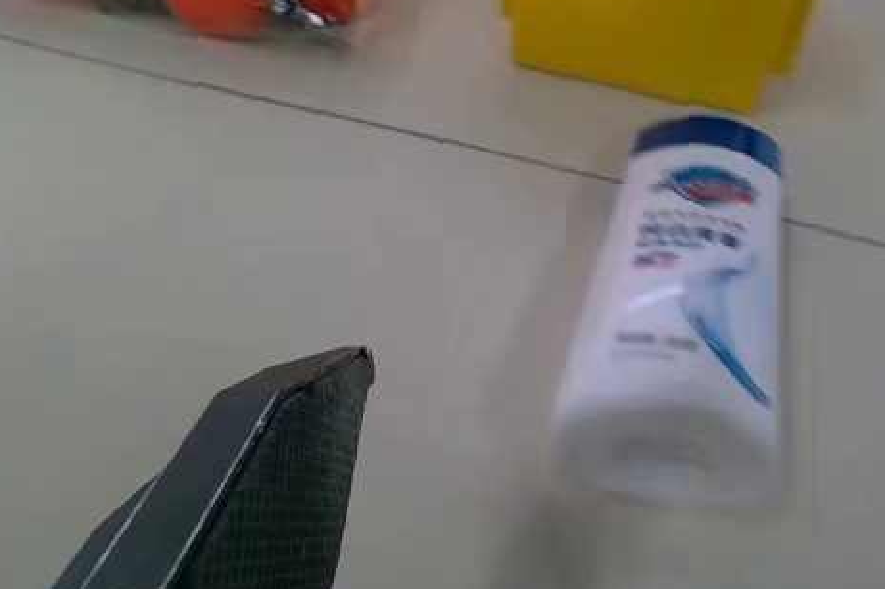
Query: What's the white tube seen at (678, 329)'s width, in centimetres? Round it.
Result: 5 cm
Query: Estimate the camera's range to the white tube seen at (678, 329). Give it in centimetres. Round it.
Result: 16 cm
